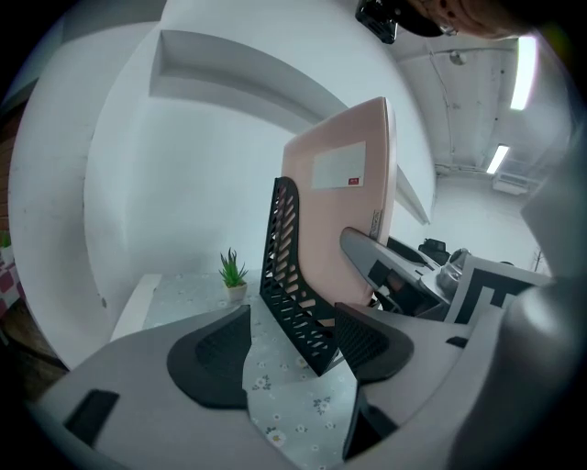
> I'd like the distance from the camera to point (257,307). Use cm. No need to be exact. Spell it out.
Thirty-one centimetres
> Point (243,236) farther than point (348,257) by (cm)? No need to be exact. Spell it out.
Thirty-six centimetres
> What's nearer the camera in this picture, point (305,274) or point (391,245)?
Point (391,245)
> Please verify whether the lens is less than 24 centimetres from point (200,144). Yes or no?
No
> does point (228,155) sit further than 90 centimetres away from the lens
Yes or no?
No
